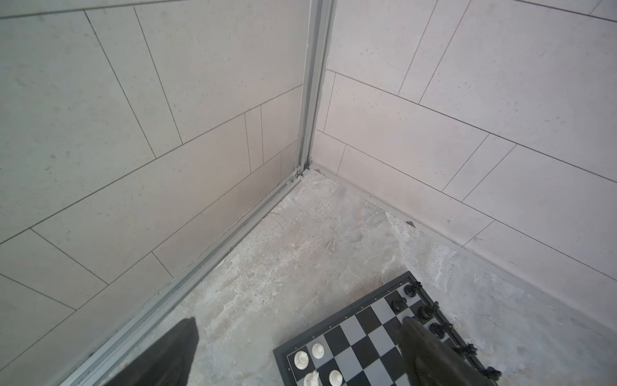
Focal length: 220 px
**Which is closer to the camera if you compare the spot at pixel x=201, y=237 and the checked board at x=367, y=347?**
The checked board at x=367, y=347, it seems.

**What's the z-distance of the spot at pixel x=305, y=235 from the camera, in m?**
It's about 0.410 m away.

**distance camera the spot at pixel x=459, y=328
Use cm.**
I'd say 33.5 cm.

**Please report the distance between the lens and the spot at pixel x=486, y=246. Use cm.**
I'd estimate 43.5 cm.

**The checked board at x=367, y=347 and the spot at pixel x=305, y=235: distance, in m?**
I'd say 0.191 m.

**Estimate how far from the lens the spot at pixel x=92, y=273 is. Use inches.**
Around 10.3 in.

